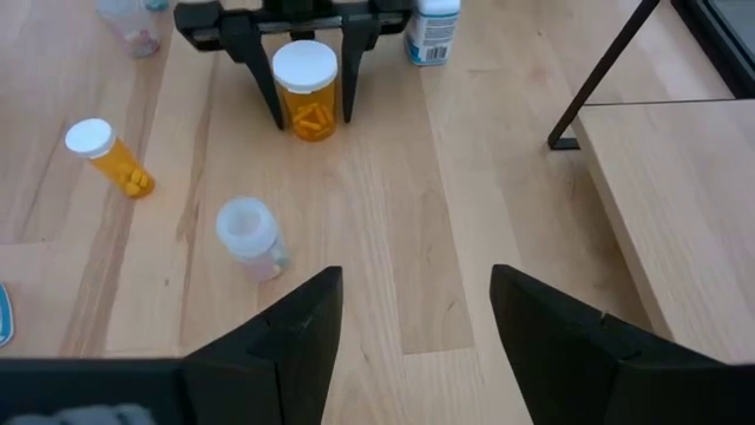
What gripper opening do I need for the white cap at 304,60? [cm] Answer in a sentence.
The white cap at 304,60 measures 4.4 cm across.
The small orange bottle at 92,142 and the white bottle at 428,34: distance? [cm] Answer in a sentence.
Between the small orange bottle at 92,142 and the white bottle at 428,34, the distance is 26.8 cm.
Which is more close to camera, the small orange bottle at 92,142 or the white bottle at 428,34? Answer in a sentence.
Out of the small orange bottle at 92,142 and the white bottle at 428,34, closest to the camera is the small orange bottle.
